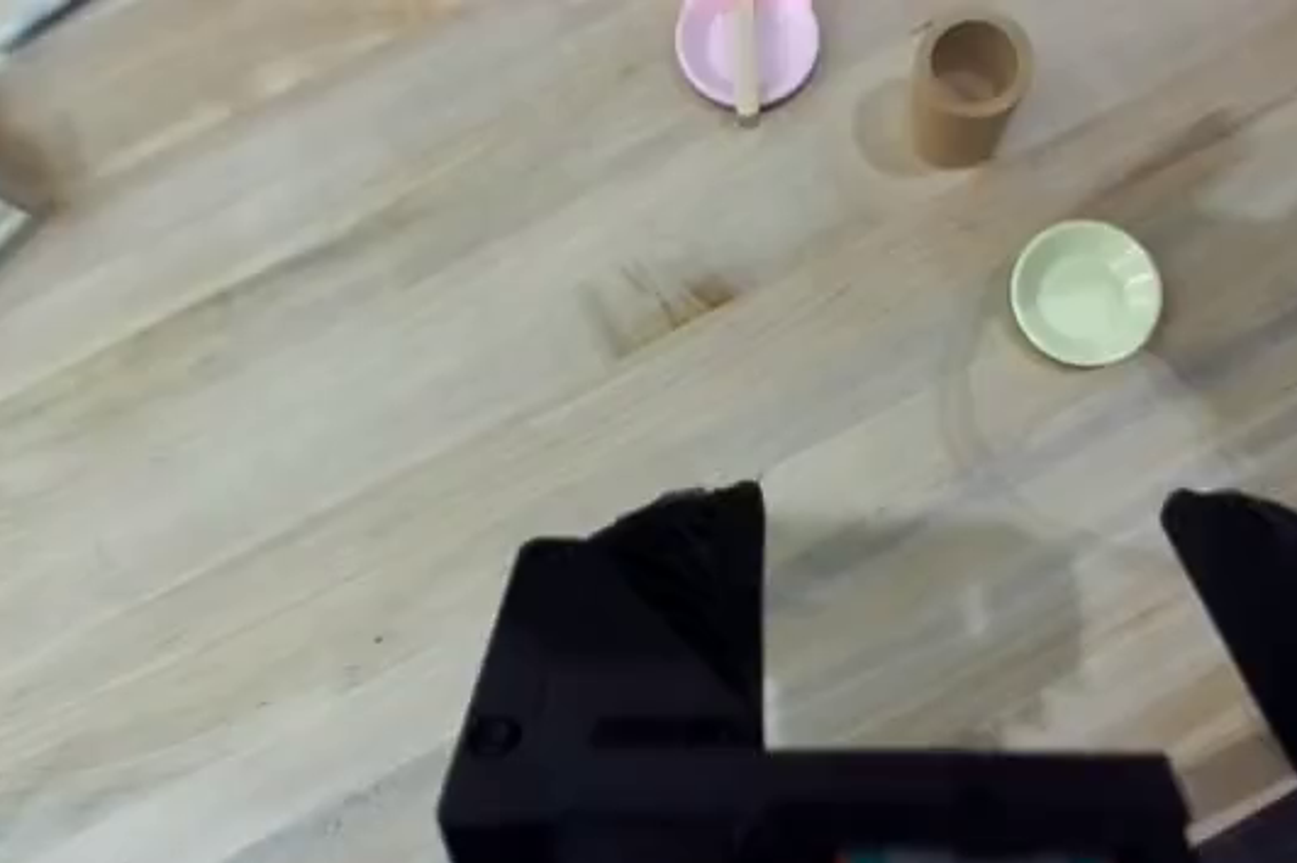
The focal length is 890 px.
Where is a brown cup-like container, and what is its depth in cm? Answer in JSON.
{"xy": [976, 49], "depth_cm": 45.5}
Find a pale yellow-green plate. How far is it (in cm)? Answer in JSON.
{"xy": [1083, 279], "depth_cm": 47.9}
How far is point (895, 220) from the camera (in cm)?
48.8
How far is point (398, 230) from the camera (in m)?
0.490
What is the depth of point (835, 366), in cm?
47.8
